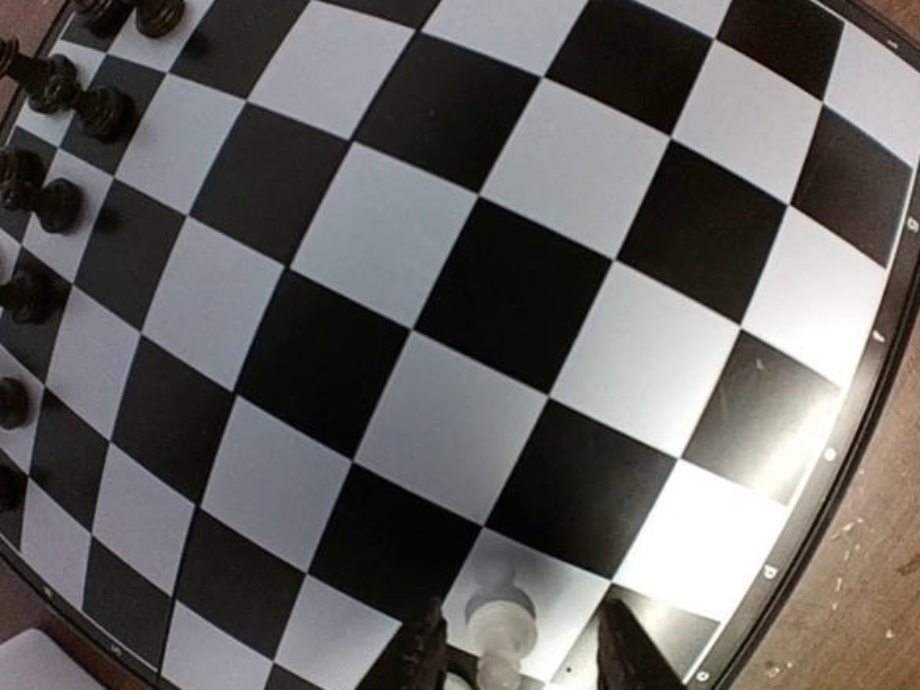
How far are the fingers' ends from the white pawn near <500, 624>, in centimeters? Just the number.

1.5

